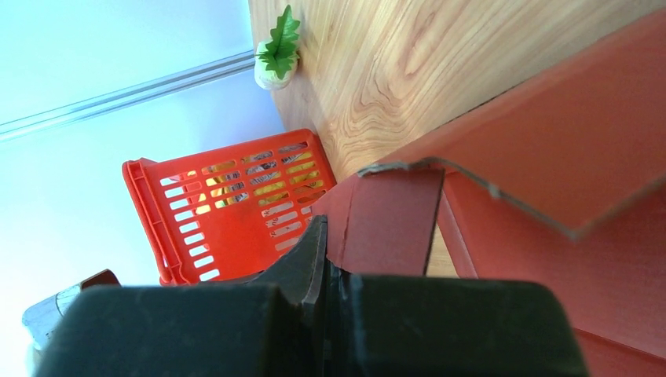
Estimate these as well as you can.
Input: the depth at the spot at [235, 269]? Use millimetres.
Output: 420 millimetres.
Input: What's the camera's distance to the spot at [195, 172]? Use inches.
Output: 16.7 inches.
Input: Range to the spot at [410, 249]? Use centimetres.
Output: 7.7 centimetres.
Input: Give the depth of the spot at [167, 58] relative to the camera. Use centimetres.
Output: 70.6 centimetres.
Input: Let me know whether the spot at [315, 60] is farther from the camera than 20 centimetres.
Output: Yes.
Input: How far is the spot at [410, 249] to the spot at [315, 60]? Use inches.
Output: 12.5 inches.
